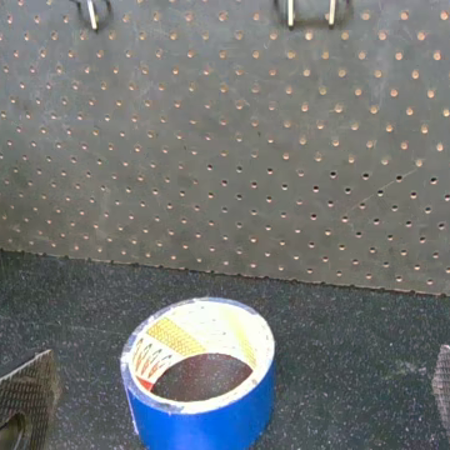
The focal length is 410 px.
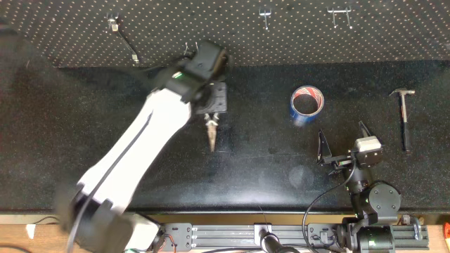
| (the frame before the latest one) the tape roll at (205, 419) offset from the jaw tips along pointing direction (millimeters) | 51 |
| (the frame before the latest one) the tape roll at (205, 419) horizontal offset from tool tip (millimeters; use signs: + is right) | -26 |
